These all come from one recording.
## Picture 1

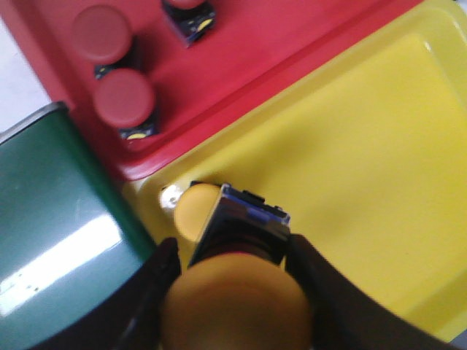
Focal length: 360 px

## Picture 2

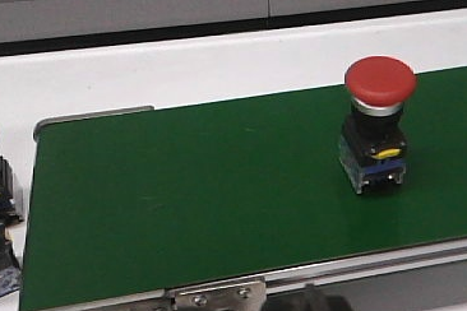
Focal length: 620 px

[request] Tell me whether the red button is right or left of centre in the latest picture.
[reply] right
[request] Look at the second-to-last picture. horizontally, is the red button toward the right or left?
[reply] left
